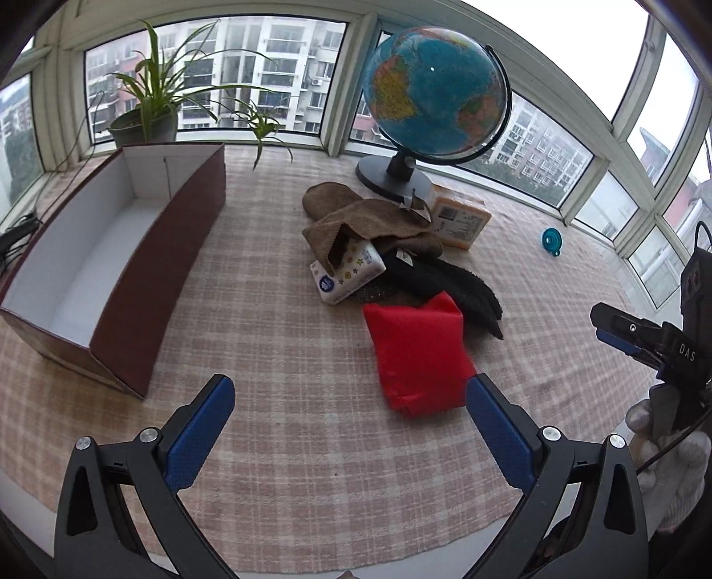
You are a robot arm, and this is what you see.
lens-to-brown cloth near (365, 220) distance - 30.6cm
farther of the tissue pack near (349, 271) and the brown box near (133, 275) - the tissue pack
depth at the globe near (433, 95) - 28.5cm
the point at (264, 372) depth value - 24.3cm
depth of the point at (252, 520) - 15.6cm
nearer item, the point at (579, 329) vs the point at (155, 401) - the point at (155, 401)
